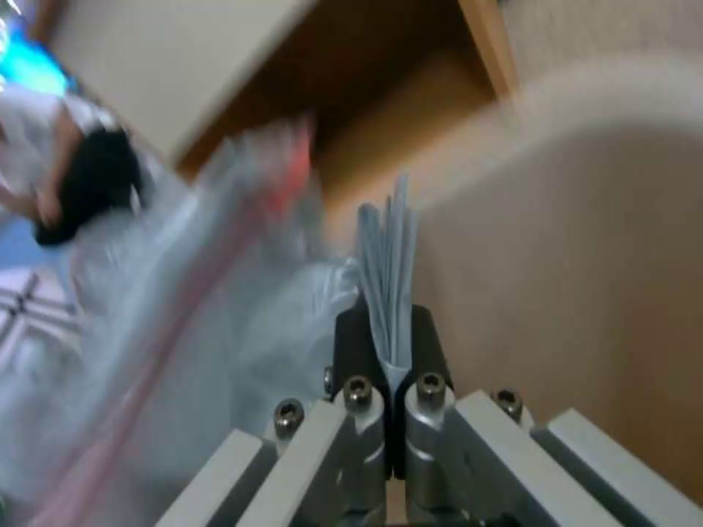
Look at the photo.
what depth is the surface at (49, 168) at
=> Close to 180.8 cm.
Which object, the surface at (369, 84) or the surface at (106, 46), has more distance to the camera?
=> The surface at (369, 84), it's more distant.
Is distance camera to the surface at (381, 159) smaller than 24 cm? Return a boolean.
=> false
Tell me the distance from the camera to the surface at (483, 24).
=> 34.0 cm, roughly.
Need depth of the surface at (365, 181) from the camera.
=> I'd estimate 54.1 cm.
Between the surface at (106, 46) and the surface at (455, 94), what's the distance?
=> 41.9 cm or so.
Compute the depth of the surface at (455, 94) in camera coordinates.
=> The surface at (455, 94) sits about 48.6 cm away.
